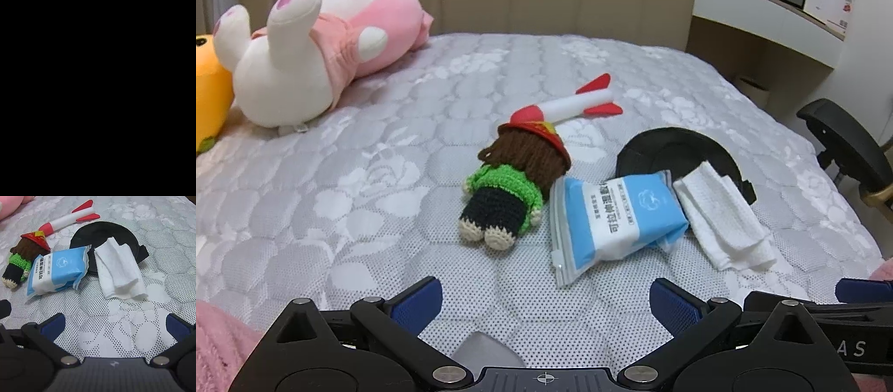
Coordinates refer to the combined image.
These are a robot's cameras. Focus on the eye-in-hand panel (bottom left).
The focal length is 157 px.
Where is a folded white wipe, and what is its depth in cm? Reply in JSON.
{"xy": [121, 271], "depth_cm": 23.4}
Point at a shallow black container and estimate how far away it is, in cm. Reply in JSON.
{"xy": [106, 233], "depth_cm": 27.4}
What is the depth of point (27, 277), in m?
0.27
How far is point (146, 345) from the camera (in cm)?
18.1
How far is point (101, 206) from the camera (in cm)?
47.2
